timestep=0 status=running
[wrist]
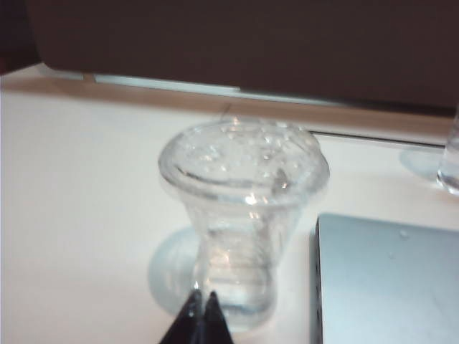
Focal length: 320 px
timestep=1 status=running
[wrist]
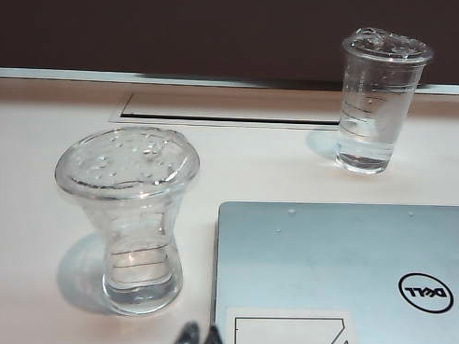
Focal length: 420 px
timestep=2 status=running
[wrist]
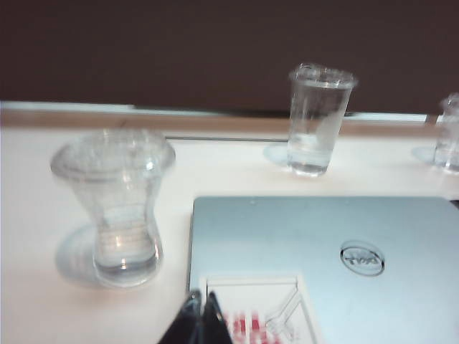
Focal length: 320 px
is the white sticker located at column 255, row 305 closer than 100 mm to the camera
No
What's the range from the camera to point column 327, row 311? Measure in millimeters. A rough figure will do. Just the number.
259
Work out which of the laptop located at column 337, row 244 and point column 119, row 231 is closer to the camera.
point column 119, row 231
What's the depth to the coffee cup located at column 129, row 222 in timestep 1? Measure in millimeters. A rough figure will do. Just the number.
266
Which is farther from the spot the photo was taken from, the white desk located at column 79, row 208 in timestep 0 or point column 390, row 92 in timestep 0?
point column 390, row 92 in timestep 0
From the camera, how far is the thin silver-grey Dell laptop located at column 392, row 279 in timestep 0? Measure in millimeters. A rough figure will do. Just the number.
236
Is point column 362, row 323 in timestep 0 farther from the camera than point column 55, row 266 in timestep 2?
No
